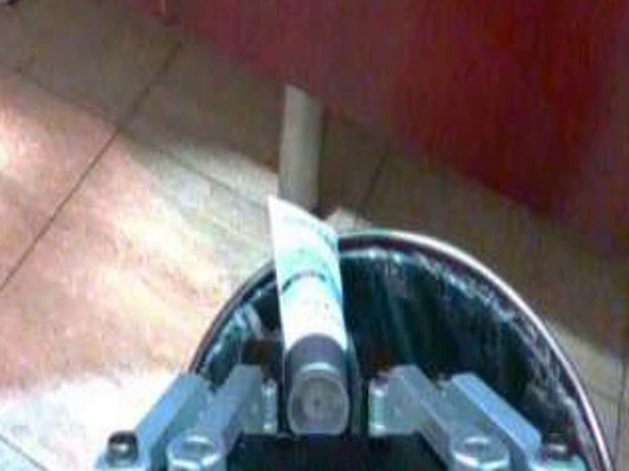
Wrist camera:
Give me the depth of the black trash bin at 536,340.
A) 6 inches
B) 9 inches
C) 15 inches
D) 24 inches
C

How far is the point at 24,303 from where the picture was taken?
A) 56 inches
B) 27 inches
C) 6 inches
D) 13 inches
B

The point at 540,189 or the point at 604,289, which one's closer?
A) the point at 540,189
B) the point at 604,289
A

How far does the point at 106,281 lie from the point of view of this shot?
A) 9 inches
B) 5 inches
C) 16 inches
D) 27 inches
D

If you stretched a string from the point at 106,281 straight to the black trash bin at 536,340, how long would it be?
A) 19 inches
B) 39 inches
A

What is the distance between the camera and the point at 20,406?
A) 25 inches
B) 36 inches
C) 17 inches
A

